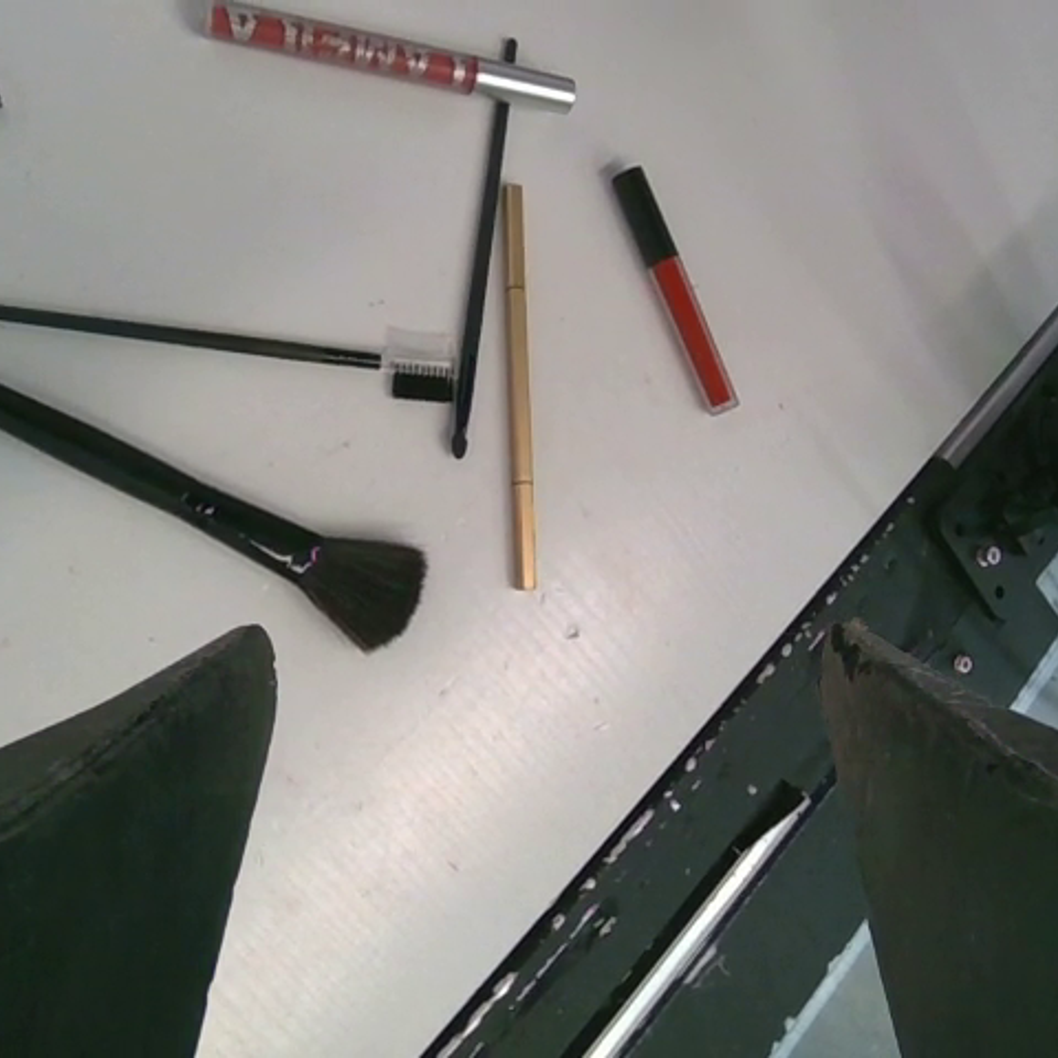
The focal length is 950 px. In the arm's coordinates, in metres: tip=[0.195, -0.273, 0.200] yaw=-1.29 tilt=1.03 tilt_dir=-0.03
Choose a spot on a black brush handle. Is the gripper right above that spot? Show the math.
Black brush handle: pixel (274, 541)
Spot straight below the gripper: (299, 623)
Offset right in the picture ≈ -0.011 m
Offset up in the picture ≈ 0.027 m
Picture right, in the arm's axes = (cos(yaw), sin(yaw)) = (cos(-1.29), sin(-1.29)) = (0.277, -0.961)
Picture up, in the arm's axes = (-sin(yaw), cos(yaw)) = (0.961, 0.277)
Move = offset right × picture right + offset up × picture up = -0.011 × (0.277, -0.961) + 0.027 × (0.961, 0.277) = (0.023, 0.018) m
New position = tip + move = (0.195, -0.273) + (0.023, 0.018) = (0.218, -0.255) m
Distance to move = √(0.023² + 0.018²) = 0.029 m
Lined up (within 0.02 m)? 0.029 ≥ 0.02, so no
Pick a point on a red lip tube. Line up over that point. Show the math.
Red lip tube: pixel (631, 181)
Spot straight below the gripper: (299, 623)
Offset right in the picture ≈ 0.125 m
Offset up in the picture ≈ 0.173 m
Picture right, in the arm's axes = (cos(yaw), sin(yaw)) = (cos(-1.29), sin(-1.29)) = (0.277, -0.961)
Picture up, in the arm's axes = (-sin(yaw), cos(yaw)) = (0.961, 0.277)
Move = offset right × picture right + offset up × picture up = 0.125 × (0.277, -0.961) + 0.173 × (0.961, 0.277) = (0.201, -0.072) m
New position = tip + move = (0.195, -0.273) + (0.201, -0.072) = (0.396, -0.345) m
Distance to move = √(0.201² + (-0.072)²) = 0.214 m
Lined up before the move (within 0.02 m)? 0.214 ≥ 0.02, so no
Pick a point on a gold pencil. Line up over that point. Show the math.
Gold pencil: pixel (514, 192)
Spot straight below the gripper: (299, 623)
Offset right in the picture ≈ 0.077 m
Offset up in the picture ≈ 0.161 m
Picture right, in the arm's axes = (cos(yaw), sin(yaw)) = (cos(-1.29), sin(-1.29)) = (0.277, -0.961)
Picture up, in the arm's axes = (-sin(yaw), cos(yaw)) = (0.961, 0.277)
Move = offset right × picture right + offset up × picture up = 0.077 × (0.277, -0.961) + 0.161 × (0.961, 0.277) = (0.176, -0.029) m
New position = tip + move = (0.195, -0.273) + (0.176, -0.029) = (0.371, -0.302) m
Distance to move = √(0.176² + (-0.029)²) = 0.178 m
Lined up before the move (within 0.02 m)? 0.178 ≥ 0.02, so no
